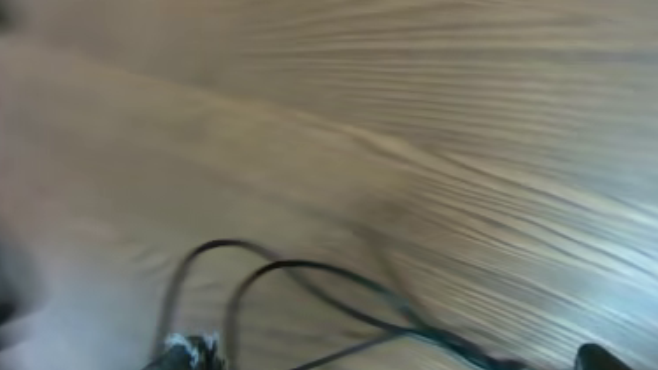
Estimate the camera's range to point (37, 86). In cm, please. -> 75.6 centimetres.
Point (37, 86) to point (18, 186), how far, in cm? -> 12.7 centimetres.
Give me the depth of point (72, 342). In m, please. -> 0.617 metres.
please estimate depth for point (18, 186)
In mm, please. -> 731 millimetres.
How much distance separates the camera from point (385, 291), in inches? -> 17.0 inches.
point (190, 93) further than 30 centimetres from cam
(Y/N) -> Y.
